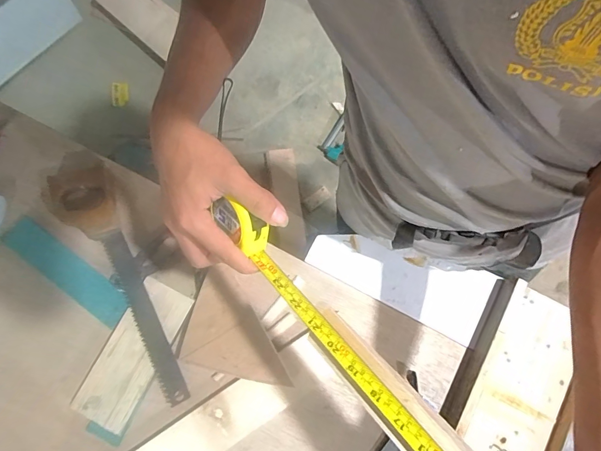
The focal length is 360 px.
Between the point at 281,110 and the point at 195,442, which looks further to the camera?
the point at 281,110

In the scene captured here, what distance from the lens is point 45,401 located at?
52.6 cm

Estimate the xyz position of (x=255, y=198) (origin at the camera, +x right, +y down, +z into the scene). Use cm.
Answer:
(-3.8, -2.3, 30.9)

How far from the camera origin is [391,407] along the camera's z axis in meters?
0.282

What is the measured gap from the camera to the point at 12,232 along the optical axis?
571 millimetres

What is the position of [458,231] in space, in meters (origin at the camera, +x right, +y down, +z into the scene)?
(0.164, 0.007, 0.375)

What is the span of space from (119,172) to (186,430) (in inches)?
15.72

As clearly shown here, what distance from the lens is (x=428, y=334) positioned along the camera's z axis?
0.543 m

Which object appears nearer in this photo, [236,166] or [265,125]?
[236,166]

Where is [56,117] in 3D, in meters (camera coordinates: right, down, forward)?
(-1.014, -0.451, 1.513)

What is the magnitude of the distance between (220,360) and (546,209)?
1.399 feet

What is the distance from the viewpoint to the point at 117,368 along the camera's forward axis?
0.510m

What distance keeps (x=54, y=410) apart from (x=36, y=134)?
0.435 m

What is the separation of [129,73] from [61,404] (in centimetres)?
156.9

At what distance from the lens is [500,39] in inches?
7.15

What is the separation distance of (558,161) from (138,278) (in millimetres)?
533

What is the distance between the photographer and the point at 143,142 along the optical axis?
1647 millimetres

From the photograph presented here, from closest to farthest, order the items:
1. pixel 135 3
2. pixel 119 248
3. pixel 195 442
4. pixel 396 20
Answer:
pixel 396 20 → pixel 195 442 → pixel 119 248 → pixel 135 3

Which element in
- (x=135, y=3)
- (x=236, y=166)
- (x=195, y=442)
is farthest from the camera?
(x=135, y=3)

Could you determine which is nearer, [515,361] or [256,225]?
[256,225]

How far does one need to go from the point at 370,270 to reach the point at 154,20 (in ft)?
5.178

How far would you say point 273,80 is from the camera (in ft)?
5.239

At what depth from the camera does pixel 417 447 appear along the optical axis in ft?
0.881
